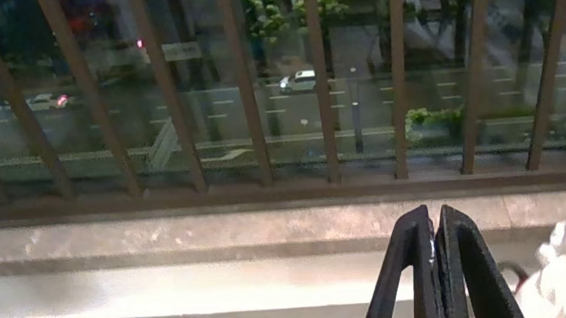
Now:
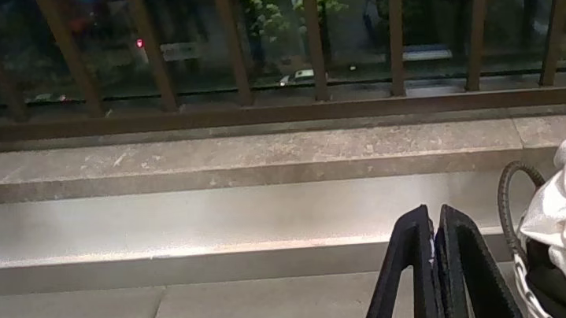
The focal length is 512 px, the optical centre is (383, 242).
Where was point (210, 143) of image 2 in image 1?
[235, 219]
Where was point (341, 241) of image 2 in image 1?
[350, 299]
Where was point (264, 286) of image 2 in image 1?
out of view
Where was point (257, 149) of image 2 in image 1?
[276, 225]
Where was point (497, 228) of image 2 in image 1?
hidden
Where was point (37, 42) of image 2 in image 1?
[86, 136]
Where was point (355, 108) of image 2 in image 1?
[363, 189]
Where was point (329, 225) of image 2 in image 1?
[339, 286]
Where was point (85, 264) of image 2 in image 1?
out of view
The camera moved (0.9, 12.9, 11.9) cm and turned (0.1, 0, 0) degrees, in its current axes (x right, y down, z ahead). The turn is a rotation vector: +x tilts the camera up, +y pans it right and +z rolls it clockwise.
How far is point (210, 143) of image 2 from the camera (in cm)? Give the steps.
In image 1: (235, 219)
Lens distortion: small
Corrected for the turn = (235, 219) rotated by (-0.1, 0, 0) degrees = (235, 220)
Disparity in y = 220 - 143 = 77 px
Pixels from centre = 220 - 242 = -22 px
Depth = (focal length × move down - pixels from centre × move ahead) / disparity = (512 × 12.9 - (-22) × 11.9) / 77 = (6604.8 - (-261.8)) / 77 = 6866.6 / 77 = 89.2 cm
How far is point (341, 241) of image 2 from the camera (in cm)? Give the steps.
In image 1: (350, 299)
Lens distortion: small
Corrected for the turn = (350, 299) rotated by (-0.1, 0, 0) degrees = (350, 300)
Disparity in y = 300 - 241 = 59 px
Pixels from centre = 300 - 242 = 58 px
Depth = (focal length × move down - pixels from centre × move ahead) / disparity = (512 × 12.9 - 58 × 11.9) / 59 = (6604.8 - 690.2) / 59 = 5914.6 / 59 = 100.2 cm
